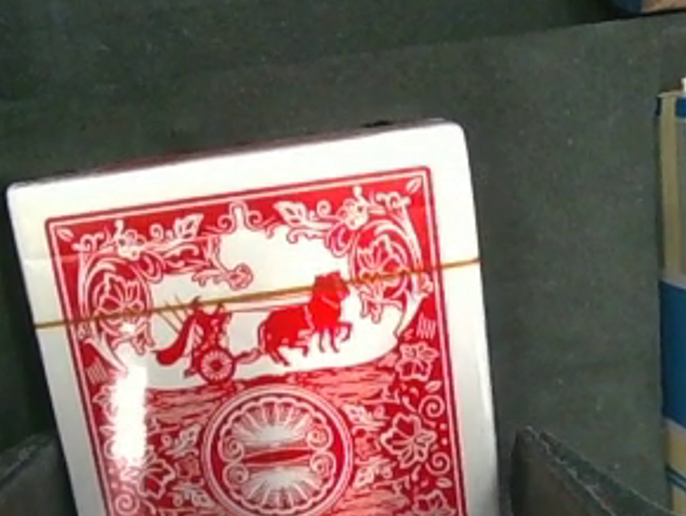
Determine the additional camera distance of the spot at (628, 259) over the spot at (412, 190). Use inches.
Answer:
0.8
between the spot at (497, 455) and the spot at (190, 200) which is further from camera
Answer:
spot at (497, 455)
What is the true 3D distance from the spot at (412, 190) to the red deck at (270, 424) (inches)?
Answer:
1.6
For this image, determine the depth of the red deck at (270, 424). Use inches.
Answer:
5.5
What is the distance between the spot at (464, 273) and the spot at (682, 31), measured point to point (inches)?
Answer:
2.2
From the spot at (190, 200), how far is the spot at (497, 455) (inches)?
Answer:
2.7
